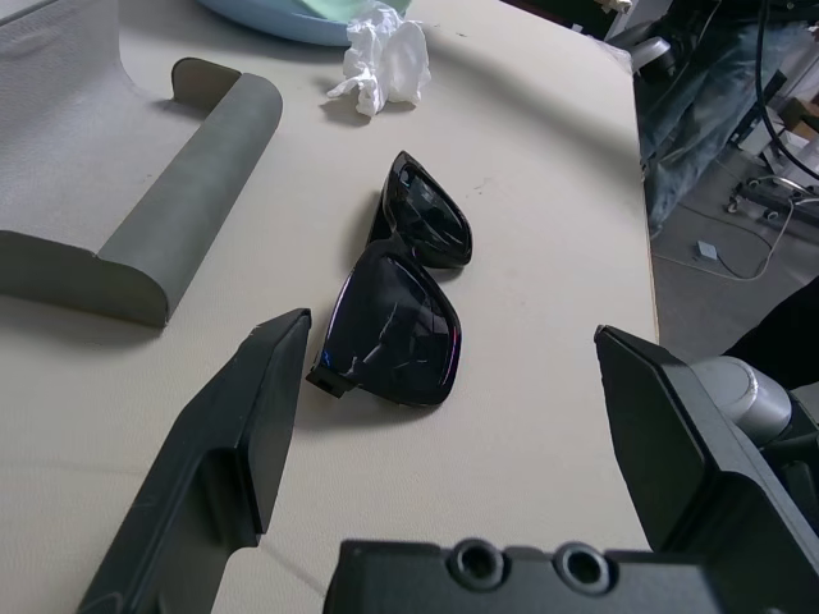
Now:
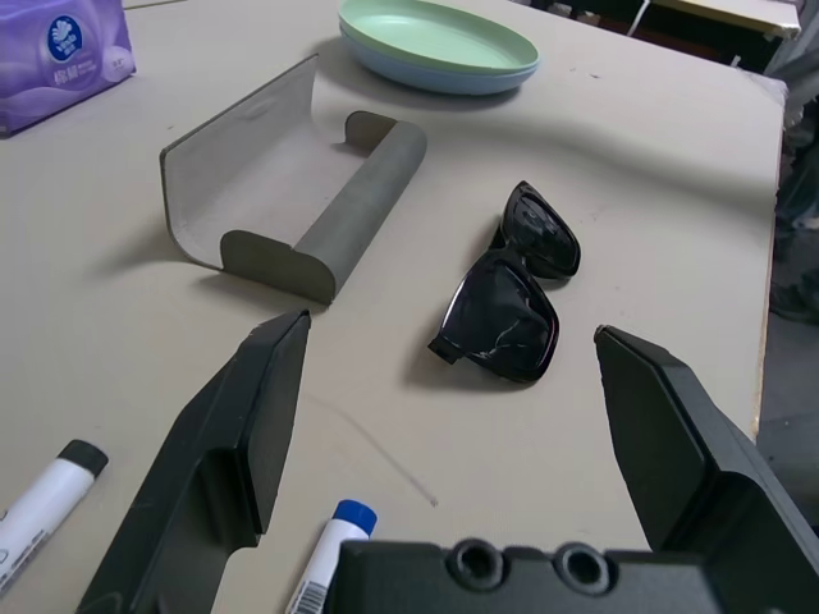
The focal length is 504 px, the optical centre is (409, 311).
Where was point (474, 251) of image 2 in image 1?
[351, 241]
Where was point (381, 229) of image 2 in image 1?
[230, 215]
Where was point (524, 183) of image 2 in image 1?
[403, 154]
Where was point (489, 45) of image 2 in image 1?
out of view
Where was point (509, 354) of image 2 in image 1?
[408, 375]
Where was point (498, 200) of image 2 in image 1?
[372, 173]
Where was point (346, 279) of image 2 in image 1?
[183, 292]
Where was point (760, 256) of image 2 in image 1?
[638, 227]
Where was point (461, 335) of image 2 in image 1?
[348, 357]
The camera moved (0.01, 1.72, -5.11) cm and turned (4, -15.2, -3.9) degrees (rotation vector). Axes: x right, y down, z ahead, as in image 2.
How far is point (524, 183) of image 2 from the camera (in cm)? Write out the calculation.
In image 1: (403, 154)
Lens distortion: small
With the camera's turn undone = (403, 154) rotated by (-4, 15.2, 3.9) degrees = (548, 192)
Parallax in x = 548 − 524 = 24 px
Pixels from centre = 548 − 409 = 139 px
Depth = (focal length × move right − pixels from centre × move ahead) ÷ parallax = (504 × 0.01 − 139 × (-5.11)) ÷ 24 = (5.04 − (-710.29)) ÷ 24 = 715.33 ÷ 24 = 29.8 cm
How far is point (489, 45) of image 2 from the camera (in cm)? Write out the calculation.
In image 1: out of view, so can't triangulate
Estimated depth ≈ 51.3 cm
